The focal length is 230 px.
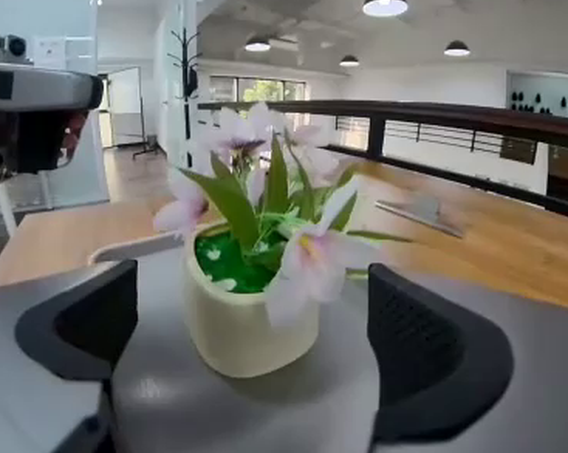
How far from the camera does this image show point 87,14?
3.584 ft

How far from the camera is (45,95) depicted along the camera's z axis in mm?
84

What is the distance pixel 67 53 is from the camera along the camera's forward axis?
1173mm

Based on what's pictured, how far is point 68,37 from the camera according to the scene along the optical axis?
3.634 ft
